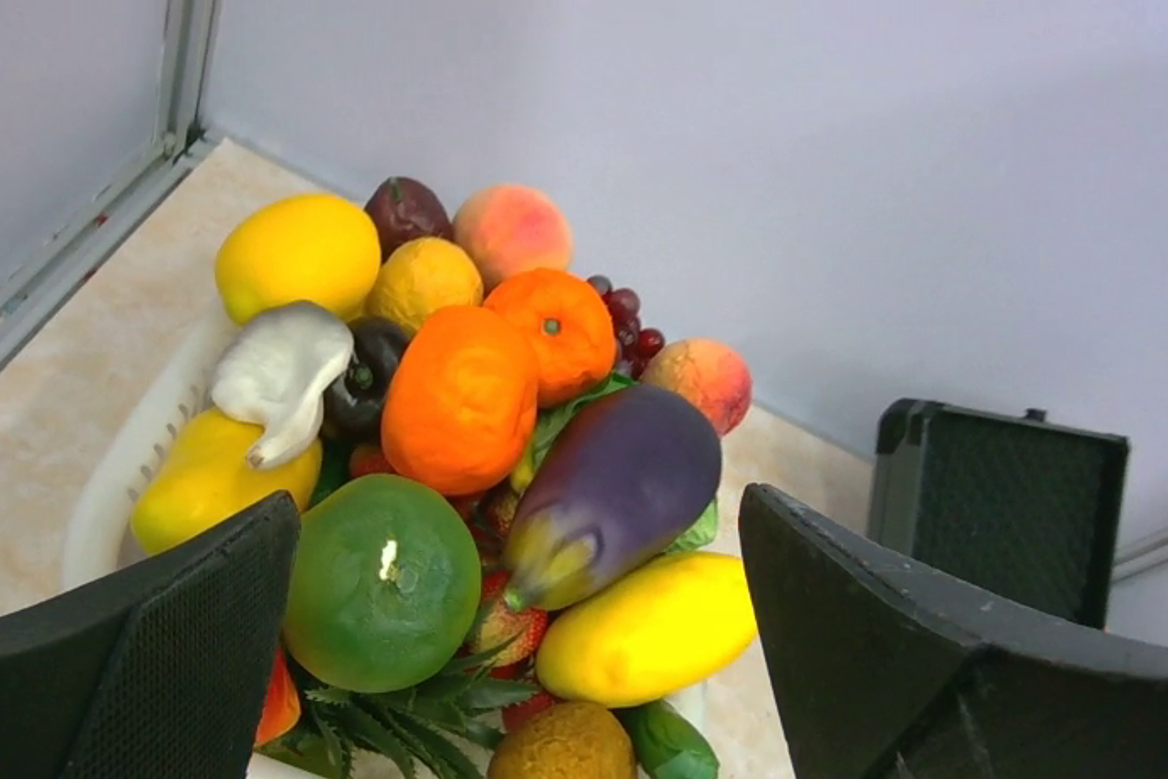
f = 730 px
the on-screen vertical direction for getting the eggplant seen at column 623, row 486 to the peach seen at column 698, row 368 is up
The peach seen at column 698, row 368 lies, in relation to the yellow fruit seen at column 298, row 253, on the right side of it in the image.
Left/right direction to push the yellow fruit seen at column 298, row 253 to the eggplant seen at column 623, row 486: right.
Sliding the eggplant seen at column 623, row 486 over to the yellow fruit seen at column 298, row 253 would move it in the image in this vertical direction: up.
